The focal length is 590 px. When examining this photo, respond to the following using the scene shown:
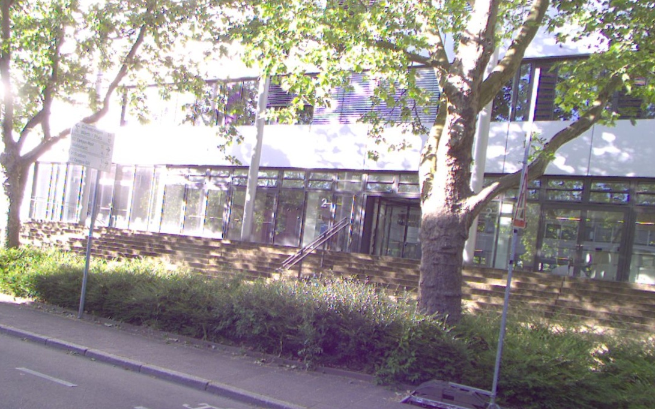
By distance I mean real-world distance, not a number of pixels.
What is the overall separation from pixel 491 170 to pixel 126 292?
45.7ft

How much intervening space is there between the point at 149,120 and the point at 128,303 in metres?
6.84

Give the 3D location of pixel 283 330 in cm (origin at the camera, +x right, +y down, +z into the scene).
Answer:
(-69, 190, 912)

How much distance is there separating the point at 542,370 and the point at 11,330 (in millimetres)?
7863

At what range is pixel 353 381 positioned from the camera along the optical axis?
8184 mm

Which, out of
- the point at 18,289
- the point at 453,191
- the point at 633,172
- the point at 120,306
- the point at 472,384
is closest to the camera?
the point at 472,384

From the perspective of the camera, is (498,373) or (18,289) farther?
(18,289)

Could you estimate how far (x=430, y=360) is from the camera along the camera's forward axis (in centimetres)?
816

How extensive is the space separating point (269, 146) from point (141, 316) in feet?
49.7

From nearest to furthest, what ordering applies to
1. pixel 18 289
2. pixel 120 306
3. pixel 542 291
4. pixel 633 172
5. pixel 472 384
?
pixel 472 384
pixel 120 306
pixel 18 289
pixel 542 291
pixel 633 172

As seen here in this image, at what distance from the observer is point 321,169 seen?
23850 mm

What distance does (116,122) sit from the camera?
29.2 metres

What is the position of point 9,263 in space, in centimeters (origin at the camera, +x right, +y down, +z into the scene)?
(-719, 126, 1264)

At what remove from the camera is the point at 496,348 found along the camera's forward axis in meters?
8.62

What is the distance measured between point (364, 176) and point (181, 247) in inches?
300

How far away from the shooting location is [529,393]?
7595 millimetres

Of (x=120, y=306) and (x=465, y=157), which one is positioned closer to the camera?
(x=465, y=157)

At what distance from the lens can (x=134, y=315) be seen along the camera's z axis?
10.4 m

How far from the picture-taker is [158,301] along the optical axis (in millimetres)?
10390

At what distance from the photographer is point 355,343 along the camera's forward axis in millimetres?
8537

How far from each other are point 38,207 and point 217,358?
89.4ft

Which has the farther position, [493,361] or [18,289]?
[18,289]

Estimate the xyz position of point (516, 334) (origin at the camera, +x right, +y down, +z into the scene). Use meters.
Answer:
(2.67, 1.81, 8.68)
